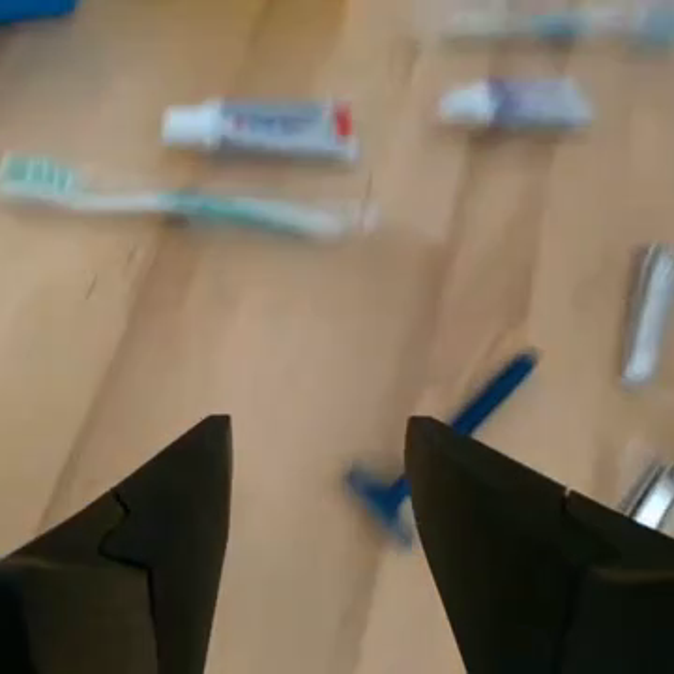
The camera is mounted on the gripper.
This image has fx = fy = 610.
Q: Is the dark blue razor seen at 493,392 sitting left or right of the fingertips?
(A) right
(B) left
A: (A)
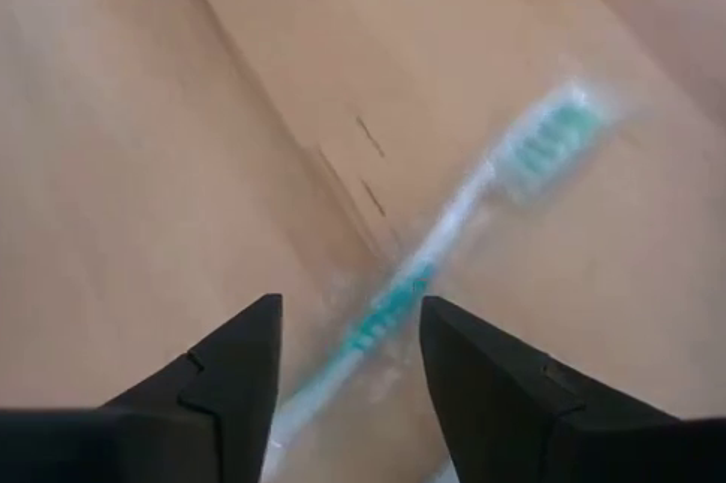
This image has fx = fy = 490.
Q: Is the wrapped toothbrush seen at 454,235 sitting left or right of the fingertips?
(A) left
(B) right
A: (B)
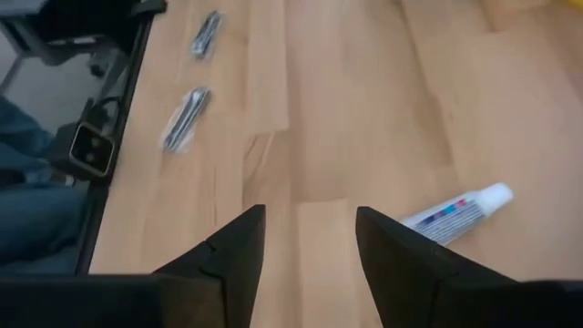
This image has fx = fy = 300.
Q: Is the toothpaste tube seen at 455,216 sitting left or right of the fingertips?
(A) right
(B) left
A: (A)
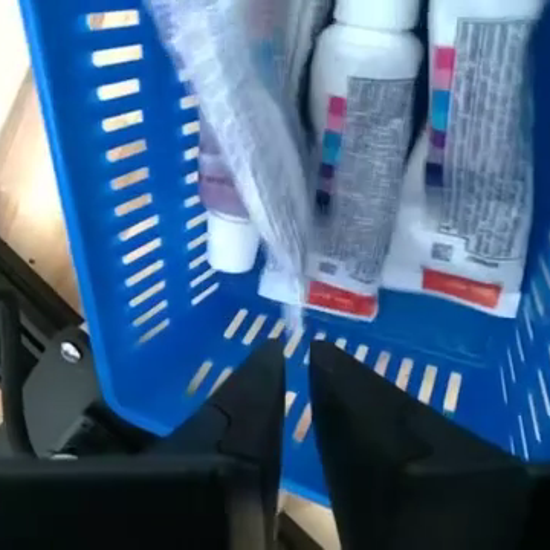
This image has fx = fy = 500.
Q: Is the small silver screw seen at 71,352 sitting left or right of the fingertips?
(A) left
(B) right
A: (A)
